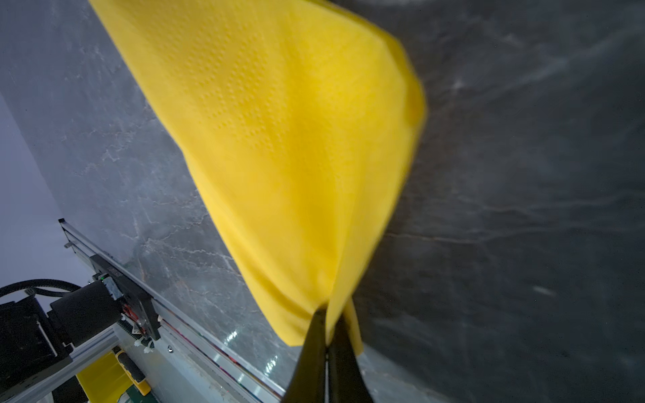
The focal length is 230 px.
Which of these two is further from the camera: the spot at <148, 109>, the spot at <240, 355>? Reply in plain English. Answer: The spot at <240, 355> is further away.
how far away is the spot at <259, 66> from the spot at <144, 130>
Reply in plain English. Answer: Just about 119 mm.
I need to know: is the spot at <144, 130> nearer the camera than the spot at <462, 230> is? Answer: No
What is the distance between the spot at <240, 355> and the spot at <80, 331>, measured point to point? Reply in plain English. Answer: Looks like 255 mm.
